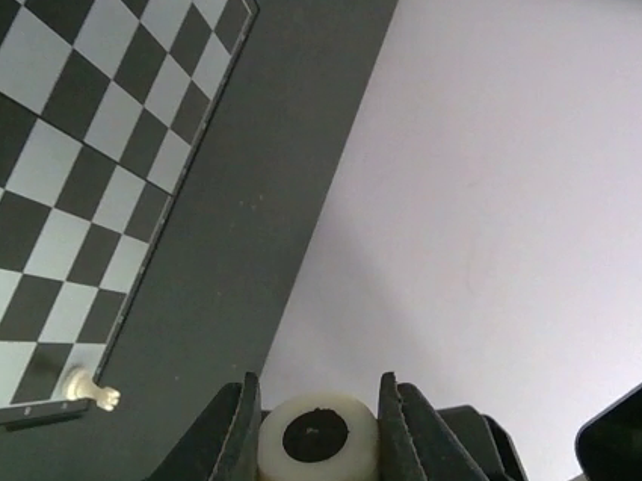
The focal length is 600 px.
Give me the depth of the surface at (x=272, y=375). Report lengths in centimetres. 79.5
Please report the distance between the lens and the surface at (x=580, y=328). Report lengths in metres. 0.724
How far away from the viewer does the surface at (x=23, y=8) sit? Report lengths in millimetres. 210
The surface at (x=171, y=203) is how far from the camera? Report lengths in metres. 0.364
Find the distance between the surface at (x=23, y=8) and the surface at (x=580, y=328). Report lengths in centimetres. 69.3
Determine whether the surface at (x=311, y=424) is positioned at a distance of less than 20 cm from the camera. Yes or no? yes
